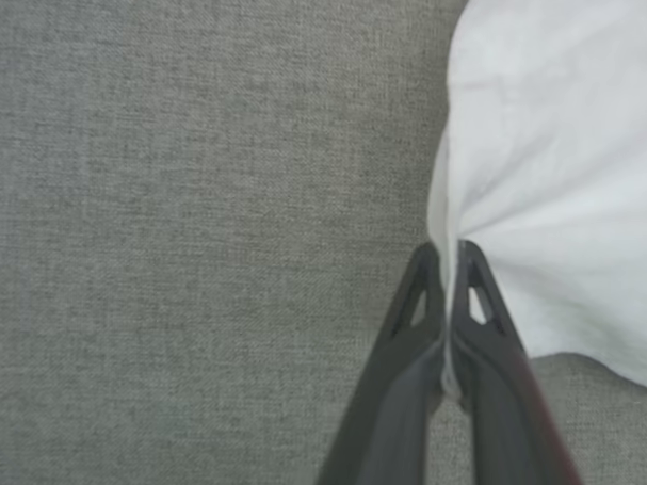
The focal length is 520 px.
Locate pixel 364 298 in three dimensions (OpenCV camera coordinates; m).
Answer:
(0.012, 0.017, 0.155)

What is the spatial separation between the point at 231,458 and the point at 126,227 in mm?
71

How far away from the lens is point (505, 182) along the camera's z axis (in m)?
0.131

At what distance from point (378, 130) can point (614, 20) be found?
79 mm

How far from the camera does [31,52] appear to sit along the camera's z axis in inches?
6.15

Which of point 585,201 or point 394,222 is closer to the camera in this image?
point 585,201

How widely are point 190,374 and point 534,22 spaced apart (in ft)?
0.455

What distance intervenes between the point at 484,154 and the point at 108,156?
10.3 cm

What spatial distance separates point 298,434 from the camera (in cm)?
15.6

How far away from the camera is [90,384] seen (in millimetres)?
155

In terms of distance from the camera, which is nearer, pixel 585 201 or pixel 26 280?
pixel 585 201

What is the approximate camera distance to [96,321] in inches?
6.10

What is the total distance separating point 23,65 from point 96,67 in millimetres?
19

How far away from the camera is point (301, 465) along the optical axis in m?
0.157

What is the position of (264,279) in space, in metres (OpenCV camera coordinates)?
(-0.016, 0.010, 0.155)

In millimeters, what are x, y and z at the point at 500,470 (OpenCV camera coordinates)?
(21, 28, 62)

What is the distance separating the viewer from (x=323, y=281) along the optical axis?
0.155 meters

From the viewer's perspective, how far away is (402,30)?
0.157m

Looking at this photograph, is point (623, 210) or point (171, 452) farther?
point (171, 452)

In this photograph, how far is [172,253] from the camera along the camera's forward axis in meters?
0.155

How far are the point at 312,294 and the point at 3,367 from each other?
0.272 ft
